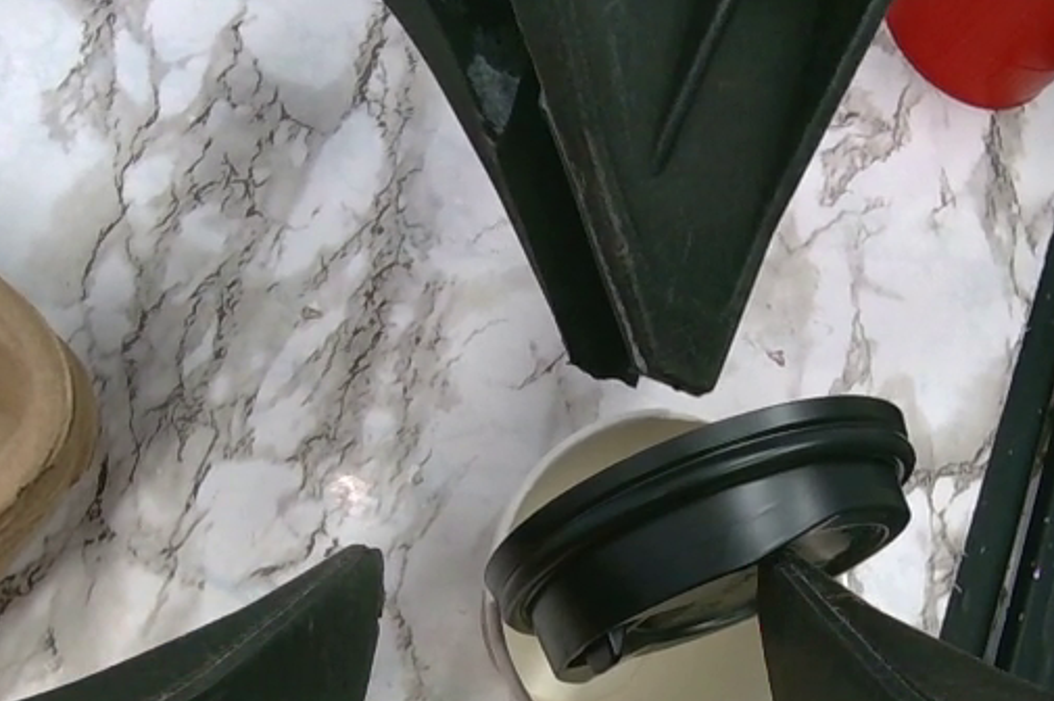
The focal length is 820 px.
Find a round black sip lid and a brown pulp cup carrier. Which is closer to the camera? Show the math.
Round black sip lid: pixel (635, 562), depth ≈ 13.2 cm
Brown pulp cup carrier: pixel (9, 393), depth ≈ 21.2 cm
Compare the depths: 13.2 < 21.2
Answer: round black sip lid
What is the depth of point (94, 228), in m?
0.28
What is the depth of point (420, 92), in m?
0.32
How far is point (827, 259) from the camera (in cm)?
36.0
